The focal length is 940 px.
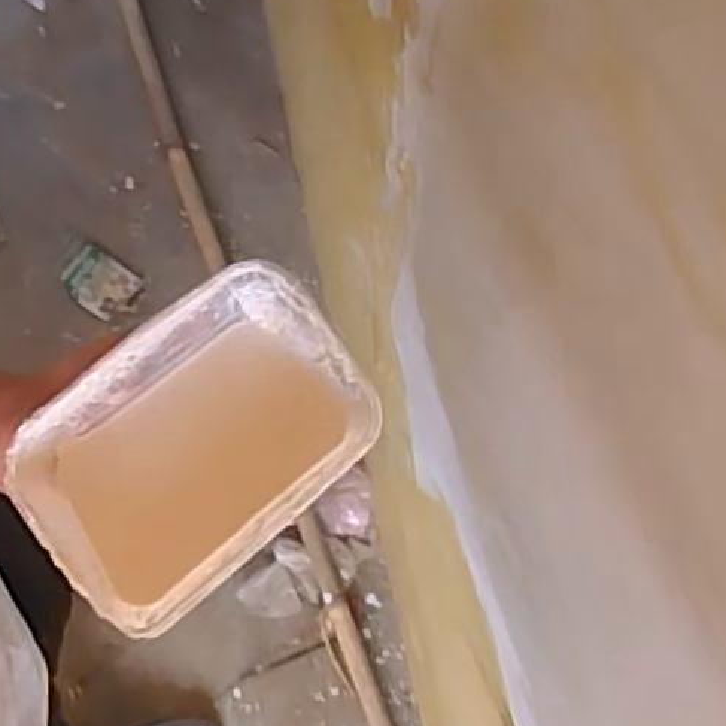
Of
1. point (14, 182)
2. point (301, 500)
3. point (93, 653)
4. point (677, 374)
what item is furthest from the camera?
point (14, 182)

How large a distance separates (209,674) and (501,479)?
0.800 m

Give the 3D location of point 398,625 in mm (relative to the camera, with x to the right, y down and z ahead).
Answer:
(52, 383, 1392)

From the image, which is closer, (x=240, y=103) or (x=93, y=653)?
(x=93, y=653)

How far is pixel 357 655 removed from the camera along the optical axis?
1374 millimetres

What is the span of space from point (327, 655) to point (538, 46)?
3.481 feet

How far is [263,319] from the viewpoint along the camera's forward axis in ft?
1.662

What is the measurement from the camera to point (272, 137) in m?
1.551

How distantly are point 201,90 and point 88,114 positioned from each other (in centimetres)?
20.2

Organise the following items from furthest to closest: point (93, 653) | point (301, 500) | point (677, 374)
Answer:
1. point (93, 653)
2. point (301, 500)
3. point (677, 374)

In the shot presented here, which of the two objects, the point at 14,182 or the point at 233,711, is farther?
the point at 14,182

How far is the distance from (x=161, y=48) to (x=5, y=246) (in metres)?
0.436

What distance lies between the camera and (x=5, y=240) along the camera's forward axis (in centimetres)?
152.0

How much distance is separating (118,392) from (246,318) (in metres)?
0.080

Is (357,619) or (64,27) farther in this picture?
(64,27)

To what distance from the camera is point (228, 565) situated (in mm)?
448

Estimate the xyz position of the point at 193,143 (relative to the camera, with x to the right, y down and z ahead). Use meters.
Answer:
(-0.288, -0.371, 1.573)

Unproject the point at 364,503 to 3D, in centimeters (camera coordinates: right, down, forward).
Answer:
(0.2, 20.9, 141.7)

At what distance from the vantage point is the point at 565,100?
48.4cm

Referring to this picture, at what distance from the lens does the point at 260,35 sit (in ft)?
5.413

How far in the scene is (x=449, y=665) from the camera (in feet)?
4.474

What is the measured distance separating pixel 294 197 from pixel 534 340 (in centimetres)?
101.0

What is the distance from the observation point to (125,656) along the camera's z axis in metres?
1.345
